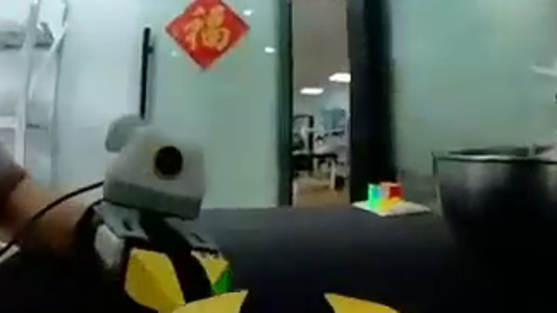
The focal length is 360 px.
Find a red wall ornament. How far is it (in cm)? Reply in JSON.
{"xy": [210, 28], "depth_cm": 181.7}
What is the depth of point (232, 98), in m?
1.805
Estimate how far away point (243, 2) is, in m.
1.846
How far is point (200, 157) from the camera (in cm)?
27.8
